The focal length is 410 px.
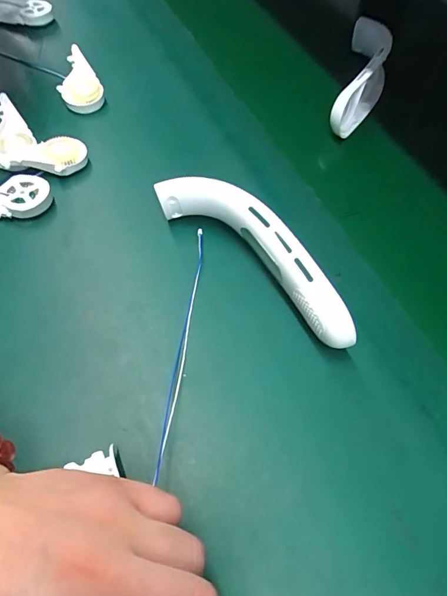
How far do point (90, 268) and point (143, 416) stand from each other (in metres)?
0.138

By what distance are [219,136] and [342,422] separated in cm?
31.5

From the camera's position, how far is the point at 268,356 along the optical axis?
320 mm

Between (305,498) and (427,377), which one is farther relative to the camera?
(427,377)

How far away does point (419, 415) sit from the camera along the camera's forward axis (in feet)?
0.953

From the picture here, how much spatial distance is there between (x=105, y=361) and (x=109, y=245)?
10.9cm

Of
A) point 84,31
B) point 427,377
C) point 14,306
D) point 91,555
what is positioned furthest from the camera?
point 84,31

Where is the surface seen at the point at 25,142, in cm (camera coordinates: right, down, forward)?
(-19.6, -15.4, 41.0)

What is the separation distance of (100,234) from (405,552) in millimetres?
330

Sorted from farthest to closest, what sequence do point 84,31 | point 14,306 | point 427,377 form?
point 84,31 > point 14,306 > point 427,377

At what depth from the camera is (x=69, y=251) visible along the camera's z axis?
363mm

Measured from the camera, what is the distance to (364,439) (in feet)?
0.944

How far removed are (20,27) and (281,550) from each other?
26.11 inches

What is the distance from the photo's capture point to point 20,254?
36.3 cm

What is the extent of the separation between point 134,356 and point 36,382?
0.073 metres

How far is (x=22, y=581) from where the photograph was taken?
151 mm

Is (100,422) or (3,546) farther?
(100,422)

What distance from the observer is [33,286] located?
1.144 feet

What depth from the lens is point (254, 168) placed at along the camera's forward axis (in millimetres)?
412

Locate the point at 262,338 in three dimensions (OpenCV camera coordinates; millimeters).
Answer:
(31, 32, 326)

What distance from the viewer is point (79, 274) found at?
0.352 metres

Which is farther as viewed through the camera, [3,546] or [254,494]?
[254,494]

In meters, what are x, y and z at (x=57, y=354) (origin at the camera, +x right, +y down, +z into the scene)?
(-0.127, 0.043, 0.316)
